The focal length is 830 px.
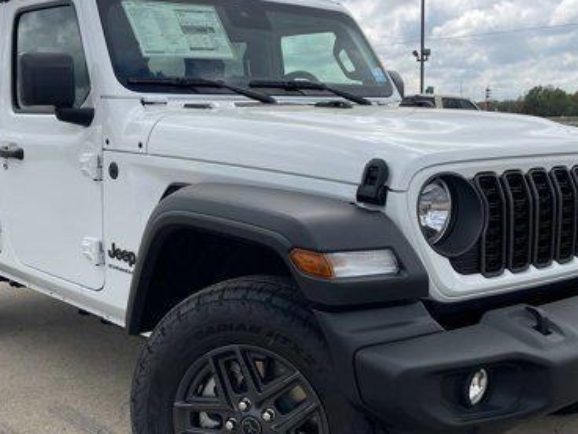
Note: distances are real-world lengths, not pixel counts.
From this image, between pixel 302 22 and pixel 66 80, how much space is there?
141cm

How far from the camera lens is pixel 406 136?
2610 millimetres

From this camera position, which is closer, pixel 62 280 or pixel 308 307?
pixel 308 307

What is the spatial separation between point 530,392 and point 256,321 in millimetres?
787

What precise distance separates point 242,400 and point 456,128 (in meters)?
1.15

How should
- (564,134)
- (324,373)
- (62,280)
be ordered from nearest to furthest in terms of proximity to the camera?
(324,373) → (564,134) → (62,280)

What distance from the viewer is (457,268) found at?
8.03 ft

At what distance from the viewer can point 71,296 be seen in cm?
368

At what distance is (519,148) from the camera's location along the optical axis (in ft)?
8.62

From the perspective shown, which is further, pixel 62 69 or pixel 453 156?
pixel 62 69

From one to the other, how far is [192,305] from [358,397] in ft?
2.25

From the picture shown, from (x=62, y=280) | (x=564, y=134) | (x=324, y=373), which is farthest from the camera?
(x=62, y=280)

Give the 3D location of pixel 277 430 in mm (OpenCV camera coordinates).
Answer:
(-35, 640, 2482)

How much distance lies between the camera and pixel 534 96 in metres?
68.9

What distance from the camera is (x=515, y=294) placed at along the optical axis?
2.64m

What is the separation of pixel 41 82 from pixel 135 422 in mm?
1296

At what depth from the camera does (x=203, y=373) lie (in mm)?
2634

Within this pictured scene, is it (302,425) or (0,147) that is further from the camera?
(0,147)

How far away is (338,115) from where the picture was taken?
312 centimetres

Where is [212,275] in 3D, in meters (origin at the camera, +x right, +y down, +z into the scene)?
(-0.28, 0.22, 3.09)

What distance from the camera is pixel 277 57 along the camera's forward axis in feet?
12.9

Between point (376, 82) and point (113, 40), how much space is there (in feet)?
4.65

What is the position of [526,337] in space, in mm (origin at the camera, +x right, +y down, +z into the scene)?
(659, 333, 2297)
